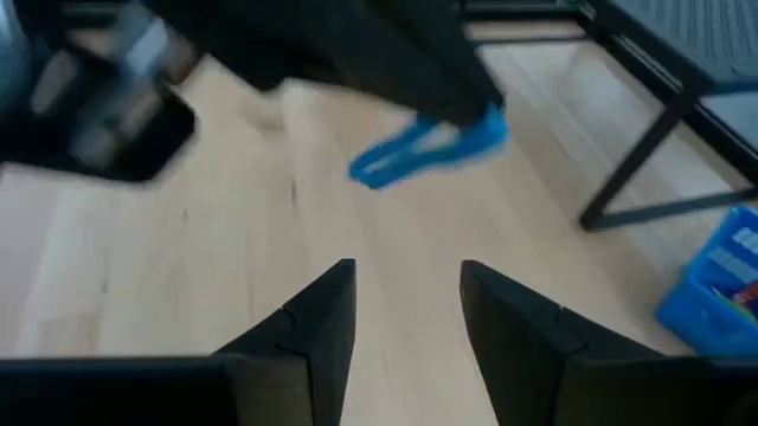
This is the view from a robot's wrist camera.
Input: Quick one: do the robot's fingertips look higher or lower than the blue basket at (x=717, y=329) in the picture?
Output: The robot's fingertips are higher in the picture.
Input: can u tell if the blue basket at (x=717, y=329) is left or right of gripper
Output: Relative to the end effector, the blue basket at (x=717, y=329) falls on the right.
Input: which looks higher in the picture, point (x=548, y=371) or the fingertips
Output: The fingertips are higher in the picture.
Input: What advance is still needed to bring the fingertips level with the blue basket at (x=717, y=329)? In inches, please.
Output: The remaining forward travel before the fingers are even with the blue basket at (x=717, y=329) is 4.7 inches.
